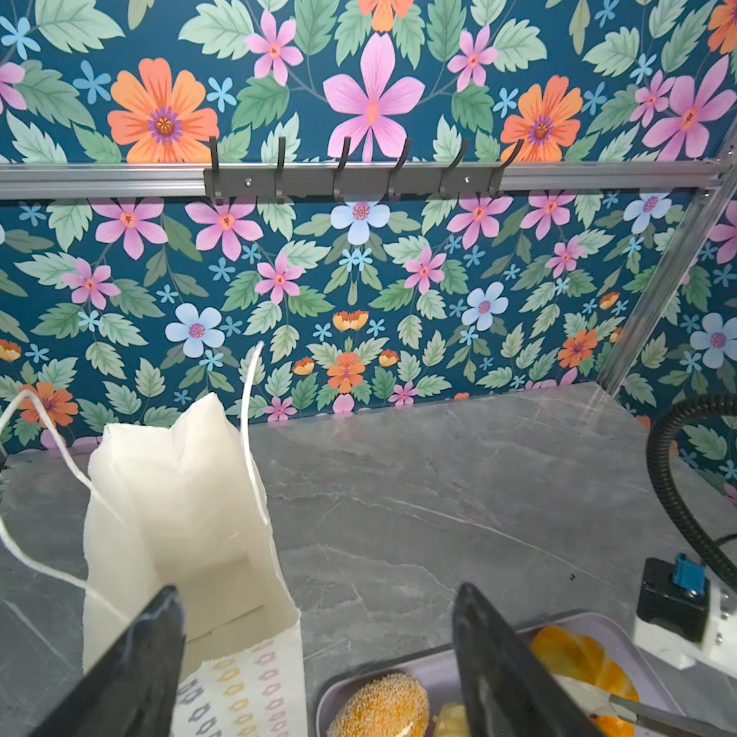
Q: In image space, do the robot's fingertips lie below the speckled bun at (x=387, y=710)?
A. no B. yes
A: A. no
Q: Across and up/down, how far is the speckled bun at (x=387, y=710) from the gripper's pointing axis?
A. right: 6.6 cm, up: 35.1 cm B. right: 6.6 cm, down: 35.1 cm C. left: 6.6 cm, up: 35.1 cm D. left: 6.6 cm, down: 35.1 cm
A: B. right: 6.6 cm, down: 35.1 cm
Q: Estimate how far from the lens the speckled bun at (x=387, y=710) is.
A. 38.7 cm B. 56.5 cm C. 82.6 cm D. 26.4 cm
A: A. 38.7 cm
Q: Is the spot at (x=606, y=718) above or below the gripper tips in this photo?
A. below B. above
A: A. below
